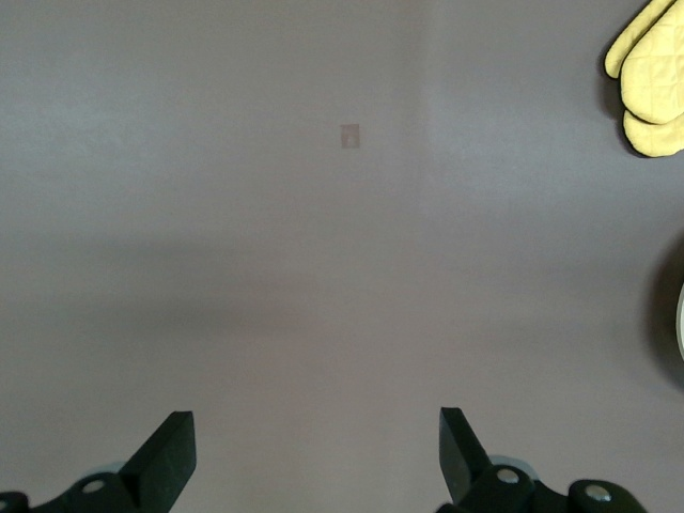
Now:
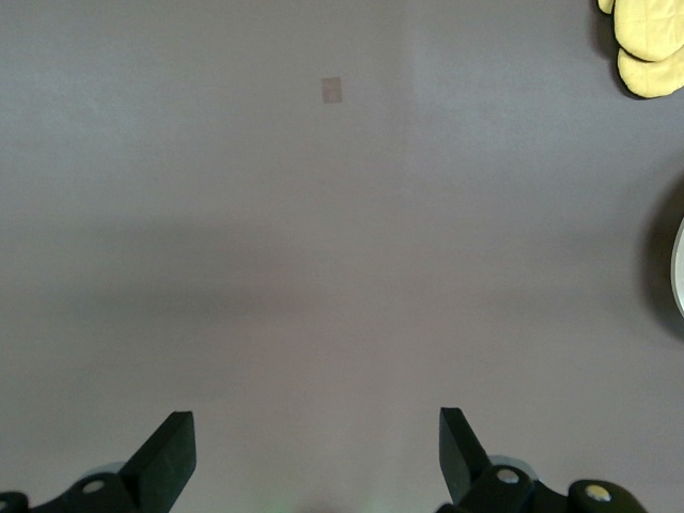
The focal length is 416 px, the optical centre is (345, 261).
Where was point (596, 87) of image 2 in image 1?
[603, 144]
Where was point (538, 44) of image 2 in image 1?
[548, 102]
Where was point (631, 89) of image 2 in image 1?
[636, 148]
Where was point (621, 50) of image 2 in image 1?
[627, 112]
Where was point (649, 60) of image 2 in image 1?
[653, 122]
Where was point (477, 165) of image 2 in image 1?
[488, 213]
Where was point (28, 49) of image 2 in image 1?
[58, 85]
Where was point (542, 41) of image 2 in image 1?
[552, 99]
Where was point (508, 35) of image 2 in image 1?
[520, 93]
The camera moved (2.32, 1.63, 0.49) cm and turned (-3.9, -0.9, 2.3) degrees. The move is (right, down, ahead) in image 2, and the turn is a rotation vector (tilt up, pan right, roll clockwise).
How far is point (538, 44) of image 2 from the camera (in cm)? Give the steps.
Match in image 1: (548, 102)
Lens distortion: small
Corrected for the turn = (548, 102) rotated by (3.9, 0.9, -2.3) degrees = (555, 59)
Shift in x = 555 - 538 = 17 px
Pixels from centre = 555 - 345 = 210 px
Depth = (focal length * move right - pixels from centre * move ahead) / shift = (416 * 2.32 - 210 * 0.49) / 17 = (965.12 - 102.9) / 17 = 862.22 / 17 = 50.7 cm
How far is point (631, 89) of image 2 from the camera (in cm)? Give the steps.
Match in image 1: (636, 148)
Lens distortion: small
Corrected for the turn = (636, 148) rotated by (3.9, 0.9, -2.3) degrees = (647, 103)
Shift in x = 647 - 631 = 16 px
Pixels from centre = 647 - 345 = 302 px
Depth = (focal length * move right - pixels from centre * move ahead) / shift = (416 * 2.32 - 302 * 0.49) / 16 = (965.12 - 147.98) / 16 = 817.14 / 16 = 51.1 cm
